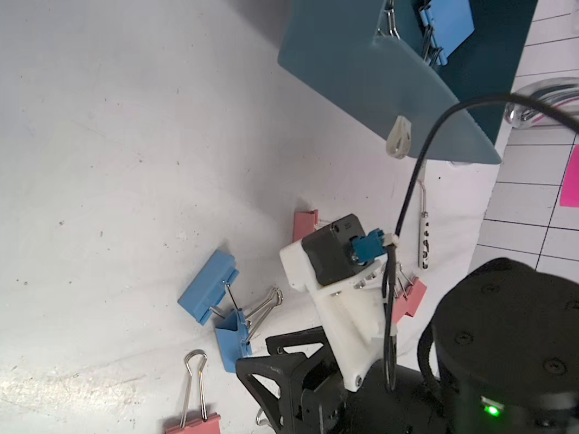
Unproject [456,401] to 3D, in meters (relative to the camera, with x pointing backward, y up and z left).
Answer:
(-0.182, -0.083, -0.077)

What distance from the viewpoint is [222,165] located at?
28.1 cm

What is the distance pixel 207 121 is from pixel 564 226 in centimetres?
78.7

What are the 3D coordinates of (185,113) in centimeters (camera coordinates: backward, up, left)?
(-24.9, 6.6, 7.2)

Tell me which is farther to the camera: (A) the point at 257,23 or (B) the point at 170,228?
(A) the point at 257,23

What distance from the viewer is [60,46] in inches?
7.30

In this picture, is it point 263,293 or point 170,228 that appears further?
point 263,293

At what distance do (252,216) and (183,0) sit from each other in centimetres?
15.3

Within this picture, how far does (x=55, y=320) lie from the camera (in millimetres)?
194

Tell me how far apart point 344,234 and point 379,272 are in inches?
1.22

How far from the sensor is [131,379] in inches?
9.35

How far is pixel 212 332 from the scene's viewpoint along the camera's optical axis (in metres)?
0.292

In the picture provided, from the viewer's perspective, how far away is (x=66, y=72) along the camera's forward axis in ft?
0.619

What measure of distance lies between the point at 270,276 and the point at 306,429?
141 millimetres

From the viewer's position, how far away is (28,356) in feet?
0.601

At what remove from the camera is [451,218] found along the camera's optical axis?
26.42 inches

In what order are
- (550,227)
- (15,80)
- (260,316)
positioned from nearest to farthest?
(15,80)
(260,316)
(550,227)

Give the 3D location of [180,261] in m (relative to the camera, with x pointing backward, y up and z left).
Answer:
(-0.259, -0.031, 0.081)

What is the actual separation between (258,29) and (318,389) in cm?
24.6

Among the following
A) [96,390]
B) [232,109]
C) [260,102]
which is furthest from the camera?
[260,102]

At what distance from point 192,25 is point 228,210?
0.122 meters

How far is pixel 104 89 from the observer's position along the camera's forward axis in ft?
0.673

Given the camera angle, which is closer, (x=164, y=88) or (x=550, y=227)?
(x=164, y=88)
